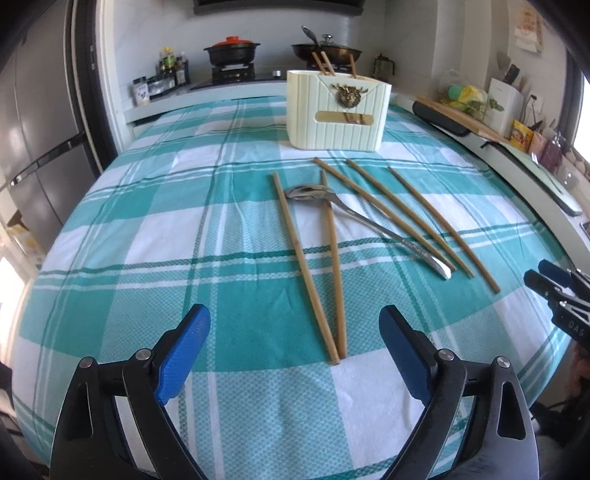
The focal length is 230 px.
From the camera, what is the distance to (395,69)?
88.2 cm

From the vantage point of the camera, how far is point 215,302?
158mm

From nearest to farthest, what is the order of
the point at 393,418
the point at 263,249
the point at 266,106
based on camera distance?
the point at 393,418, the point at 263,249, the point at 266,106

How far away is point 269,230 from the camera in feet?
0.70

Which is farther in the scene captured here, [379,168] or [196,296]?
[379,168]

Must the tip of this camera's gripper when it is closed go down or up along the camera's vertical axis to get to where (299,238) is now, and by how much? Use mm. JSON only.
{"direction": "up", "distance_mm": 40}

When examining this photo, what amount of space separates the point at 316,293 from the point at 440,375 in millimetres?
112

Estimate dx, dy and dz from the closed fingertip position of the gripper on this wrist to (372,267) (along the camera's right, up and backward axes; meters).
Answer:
(0.067, 0.016, -0.051)

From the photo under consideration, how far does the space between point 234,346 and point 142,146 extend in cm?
49.0

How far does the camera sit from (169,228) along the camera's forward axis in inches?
8.38

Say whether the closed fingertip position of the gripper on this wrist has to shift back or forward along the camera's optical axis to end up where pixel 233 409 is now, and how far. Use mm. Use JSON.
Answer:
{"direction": "back", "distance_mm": 25}

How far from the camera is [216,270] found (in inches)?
7.01

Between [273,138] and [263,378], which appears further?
[273,138]

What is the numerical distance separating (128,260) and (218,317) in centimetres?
11.9

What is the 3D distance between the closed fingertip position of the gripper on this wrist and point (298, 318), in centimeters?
2.7

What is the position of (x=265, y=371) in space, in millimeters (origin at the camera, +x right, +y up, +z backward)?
(-17, -78, -124)

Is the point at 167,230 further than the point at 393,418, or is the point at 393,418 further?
the point at 167,230

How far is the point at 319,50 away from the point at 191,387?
104.5cm

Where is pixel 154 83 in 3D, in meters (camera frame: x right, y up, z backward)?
(-0.538, 0.625, -0.593)

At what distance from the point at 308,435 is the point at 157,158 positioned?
435 millimetres

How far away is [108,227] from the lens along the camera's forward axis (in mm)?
213

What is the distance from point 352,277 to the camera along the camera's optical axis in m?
0.18

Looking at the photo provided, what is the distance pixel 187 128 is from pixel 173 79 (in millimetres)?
665

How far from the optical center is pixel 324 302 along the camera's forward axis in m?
0.16

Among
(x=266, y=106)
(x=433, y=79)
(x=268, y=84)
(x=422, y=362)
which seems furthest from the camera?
(x=433, y=79)

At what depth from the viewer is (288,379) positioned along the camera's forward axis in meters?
0.12

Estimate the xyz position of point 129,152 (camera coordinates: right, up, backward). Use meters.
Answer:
(-0.363, 0.205, -0.381)
